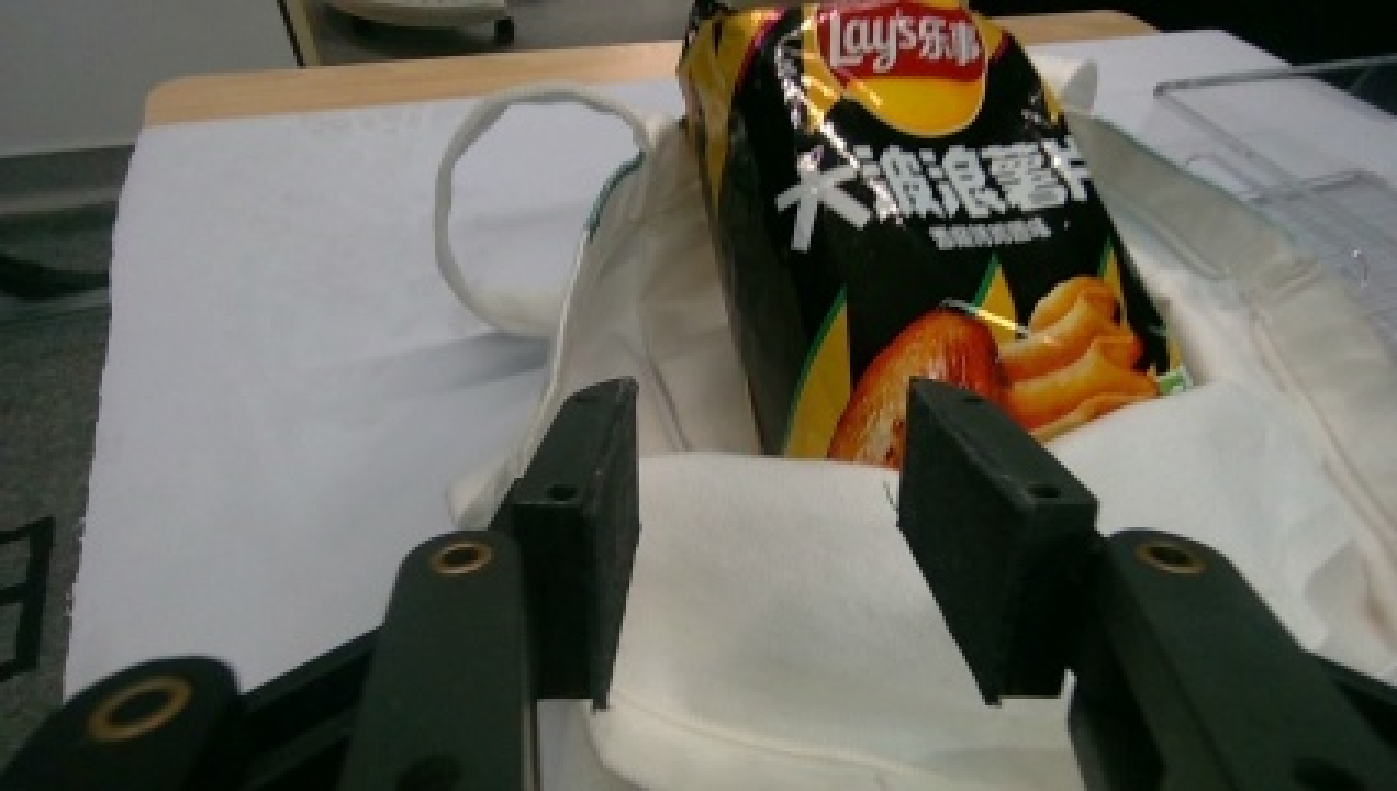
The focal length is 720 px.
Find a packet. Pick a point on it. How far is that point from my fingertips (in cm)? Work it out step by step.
Where the fingertips would meet: at (760, 443), depth: about 11.4 cm
Packet: at (924, 258), depth: about 18.4 cm
Forward = object depth - fingertip depth = 18.4 - 11.4 = 7.0 cm
Right of the fingertips: about 4.8 cm
Down from the fingertips: about -4.3 cm
Distance = sqrt(forward^2 + right^2 + down^2) = sqrt(7.0^2 + 4.8^2 + (-4.3)^2) = 9.5 cm
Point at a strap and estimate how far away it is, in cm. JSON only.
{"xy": [502, 304], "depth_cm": 26.7}
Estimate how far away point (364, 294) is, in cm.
28.3
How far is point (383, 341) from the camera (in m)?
0.267
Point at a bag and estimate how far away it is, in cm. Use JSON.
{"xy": [792, 683], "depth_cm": 15.2}
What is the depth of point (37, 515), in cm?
84.7
